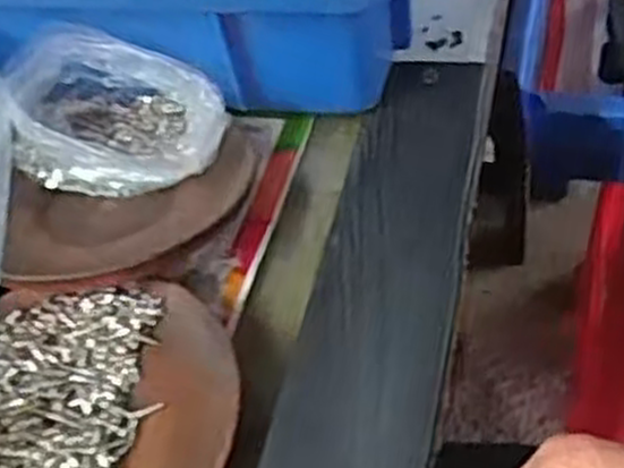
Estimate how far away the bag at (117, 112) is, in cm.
36.5
